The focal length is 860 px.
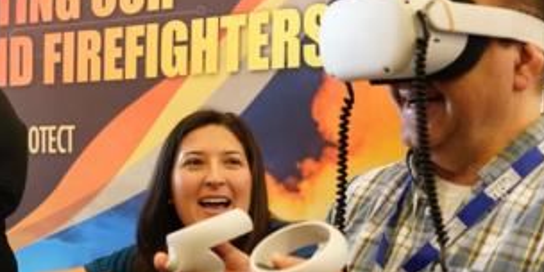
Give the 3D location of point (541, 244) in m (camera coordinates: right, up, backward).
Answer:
(0.35, -0.14, -1.18)

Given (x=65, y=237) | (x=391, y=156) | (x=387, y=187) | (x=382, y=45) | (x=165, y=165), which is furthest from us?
(x=65, y=237)

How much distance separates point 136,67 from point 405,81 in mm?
3215

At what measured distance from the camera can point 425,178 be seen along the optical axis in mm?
1254

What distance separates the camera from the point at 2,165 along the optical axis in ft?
7.90

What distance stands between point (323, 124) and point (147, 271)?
169 centimetres

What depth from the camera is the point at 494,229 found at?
4.07 feet

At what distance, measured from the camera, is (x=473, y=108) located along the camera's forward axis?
1.30 m

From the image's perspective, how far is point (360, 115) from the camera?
12.6 ft

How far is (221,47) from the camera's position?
417 centimetres

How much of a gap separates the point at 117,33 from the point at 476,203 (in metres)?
3.41

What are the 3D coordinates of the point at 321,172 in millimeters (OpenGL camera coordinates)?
(217, -165, -3901)

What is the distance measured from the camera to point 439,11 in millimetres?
1237

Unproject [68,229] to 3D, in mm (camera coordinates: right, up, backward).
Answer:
(-1073, -496, -4477)

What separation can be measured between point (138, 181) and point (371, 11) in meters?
3.18

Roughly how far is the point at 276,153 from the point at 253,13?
0.66 m

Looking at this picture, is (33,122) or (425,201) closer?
(425,201)

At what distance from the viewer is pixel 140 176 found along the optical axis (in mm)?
4297

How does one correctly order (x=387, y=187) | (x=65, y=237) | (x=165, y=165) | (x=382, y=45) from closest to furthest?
(x=382, y=45), (x=387, y=187), (x=165, y=165), (x=65, y=237)

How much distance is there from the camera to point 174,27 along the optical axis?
4277 mm

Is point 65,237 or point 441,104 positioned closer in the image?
point 441,104

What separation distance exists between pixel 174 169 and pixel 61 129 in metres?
2.28

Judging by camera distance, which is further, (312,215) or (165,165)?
(312,215)
